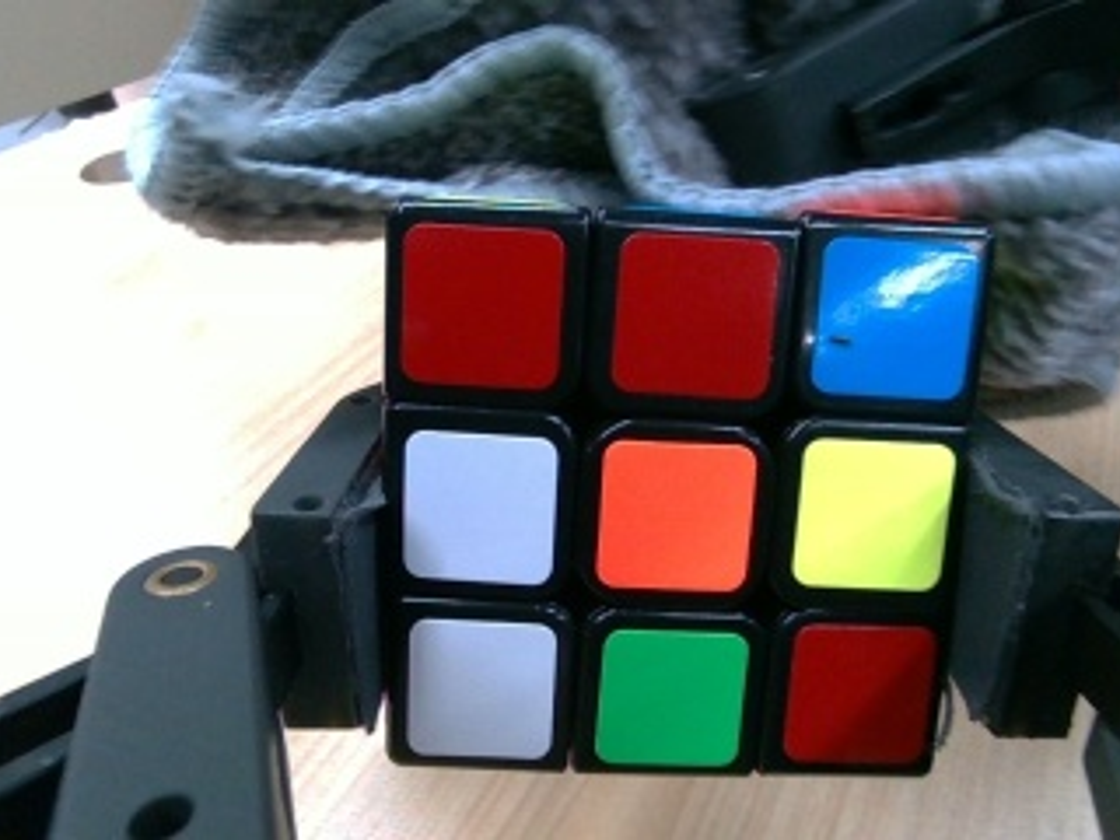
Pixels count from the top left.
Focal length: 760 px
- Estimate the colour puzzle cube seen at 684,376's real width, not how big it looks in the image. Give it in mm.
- Around 62 millimeters
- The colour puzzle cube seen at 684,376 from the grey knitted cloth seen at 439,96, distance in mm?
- Around 49 millimeters
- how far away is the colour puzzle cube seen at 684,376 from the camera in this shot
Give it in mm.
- Around 80 millimeters
